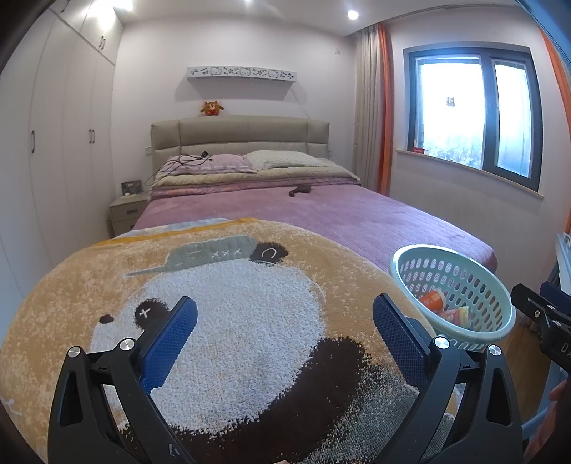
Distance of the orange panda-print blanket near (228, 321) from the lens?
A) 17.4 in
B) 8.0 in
B)
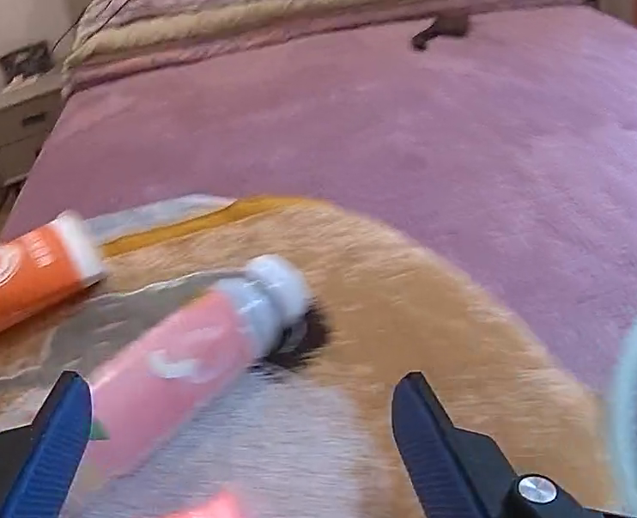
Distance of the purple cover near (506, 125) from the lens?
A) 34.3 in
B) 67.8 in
A)
